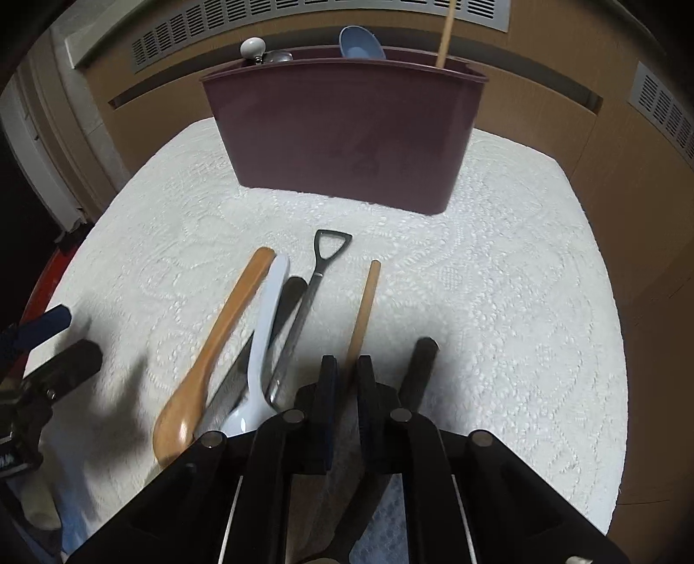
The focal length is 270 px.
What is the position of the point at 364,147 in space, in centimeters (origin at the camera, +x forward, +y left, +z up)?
(14.8, -1.1, 9.1)

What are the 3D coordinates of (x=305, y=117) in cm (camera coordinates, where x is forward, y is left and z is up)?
(13.8, 2.5, 10.9)

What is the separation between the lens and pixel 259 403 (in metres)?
0.113

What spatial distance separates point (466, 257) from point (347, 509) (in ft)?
0.520

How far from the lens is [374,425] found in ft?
0.254

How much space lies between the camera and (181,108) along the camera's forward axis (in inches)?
12.69

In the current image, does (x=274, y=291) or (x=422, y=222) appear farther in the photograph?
(x=422, y=222)

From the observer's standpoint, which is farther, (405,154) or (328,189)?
(328,189)

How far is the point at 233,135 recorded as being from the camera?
0.160m

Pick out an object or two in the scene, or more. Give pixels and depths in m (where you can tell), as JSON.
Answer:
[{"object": "white lace tablecloth", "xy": [499, 304]}, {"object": "wooden chopstick", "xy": [367, 300], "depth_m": 0.147}]

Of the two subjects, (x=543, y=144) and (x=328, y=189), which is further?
(x=543, y=144)

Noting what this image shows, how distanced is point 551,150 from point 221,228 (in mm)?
407

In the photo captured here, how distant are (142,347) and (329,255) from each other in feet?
0.459

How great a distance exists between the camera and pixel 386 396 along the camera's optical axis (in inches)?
3.71

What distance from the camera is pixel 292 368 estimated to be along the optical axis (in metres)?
0.129

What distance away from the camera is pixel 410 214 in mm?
180

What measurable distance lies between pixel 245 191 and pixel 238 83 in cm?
9.7

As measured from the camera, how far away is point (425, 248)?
0.164m
